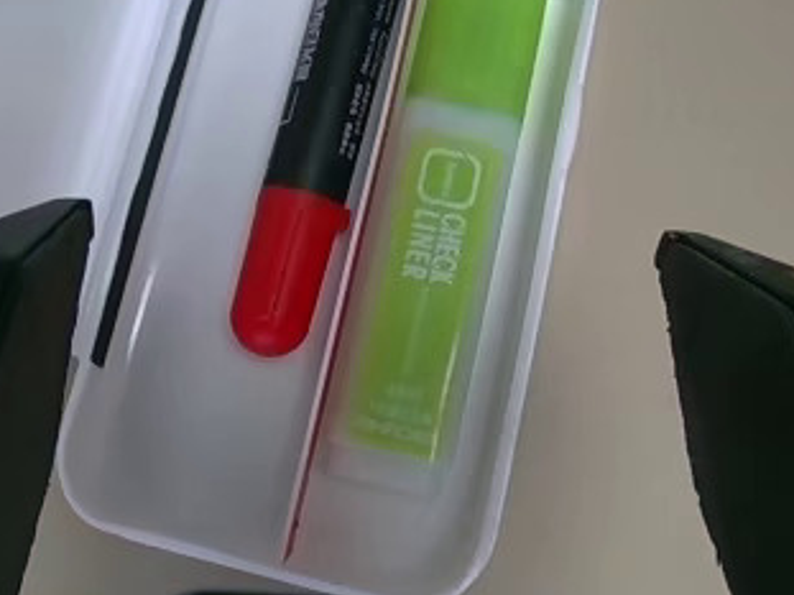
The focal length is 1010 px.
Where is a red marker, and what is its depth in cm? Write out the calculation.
Position in the image: (322, 123)
Edge pixels: (294, 72), (373, 92)
Apparent size = sqrt((373 - 294)^2 + (92 - 72)^2) = 81 px
Physical size ≈ 1.7 cm
Depth = focal length * physical size / apparent size = 1010 * 1.7 / 81 = 21.2 cm
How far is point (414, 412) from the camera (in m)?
0.189
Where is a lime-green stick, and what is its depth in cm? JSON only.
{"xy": [435, 238], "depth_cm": 19.6}
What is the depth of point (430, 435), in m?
0.190
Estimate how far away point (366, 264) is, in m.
0.199
